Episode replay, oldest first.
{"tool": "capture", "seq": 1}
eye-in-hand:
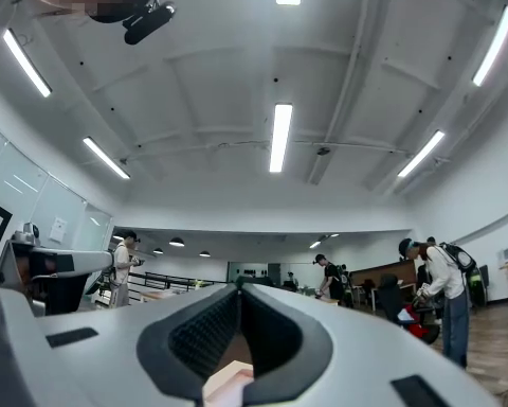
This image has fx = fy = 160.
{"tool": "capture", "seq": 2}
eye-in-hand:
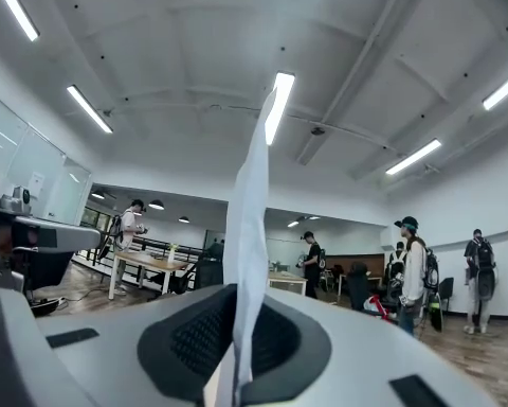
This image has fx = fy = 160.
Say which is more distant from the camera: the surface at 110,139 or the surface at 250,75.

the surface at 110,139

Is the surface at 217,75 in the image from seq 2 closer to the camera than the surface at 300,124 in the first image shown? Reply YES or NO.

YES

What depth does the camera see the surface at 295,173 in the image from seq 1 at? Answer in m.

3.90m

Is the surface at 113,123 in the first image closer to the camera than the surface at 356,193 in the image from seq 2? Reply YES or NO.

YES

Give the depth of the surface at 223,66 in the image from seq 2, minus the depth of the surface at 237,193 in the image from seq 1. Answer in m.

-1.79m

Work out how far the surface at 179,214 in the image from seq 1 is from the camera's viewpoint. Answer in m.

3.60m

